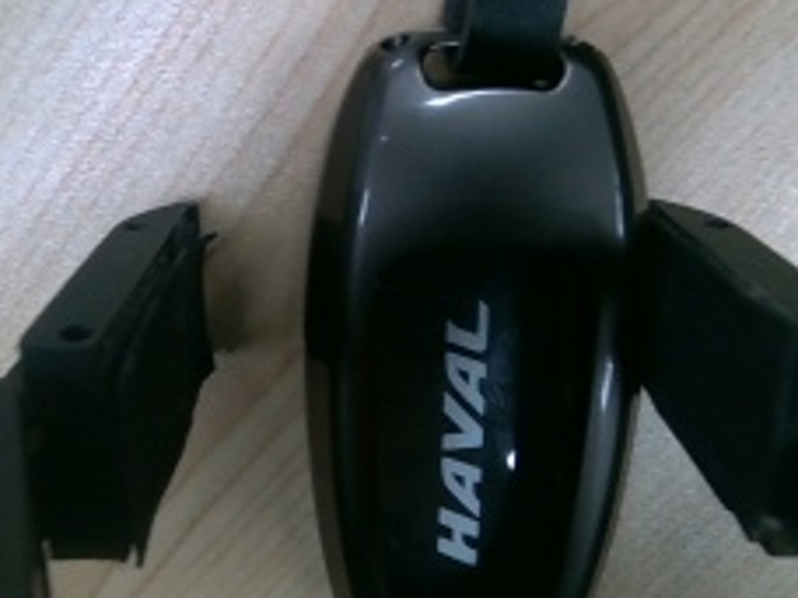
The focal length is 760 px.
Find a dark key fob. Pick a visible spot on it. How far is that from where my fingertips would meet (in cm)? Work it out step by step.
Where the fingertips would meet: pixel (408, 257), depth ~ 11.2 cm
Dark key fob: pixel (481, 194), depth ~ 7.6 cm
Forward = object depth - fingertip depth = 7.6 - 11.2 = -3.6 cm
Right of the fingertips ~ 0.4 cm
Down from the fingertips ~ -0.8 cm
Straight-line distance = sqrt(forward**2 + right**2 + down**2) = sqrt((-3.6)**2 + 0.4**2 + (-0.8)**2) = 3.7 cm
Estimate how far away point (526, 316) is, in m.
0.08
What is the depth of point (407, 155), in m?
0.07
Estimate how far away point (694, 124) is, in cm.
9.9
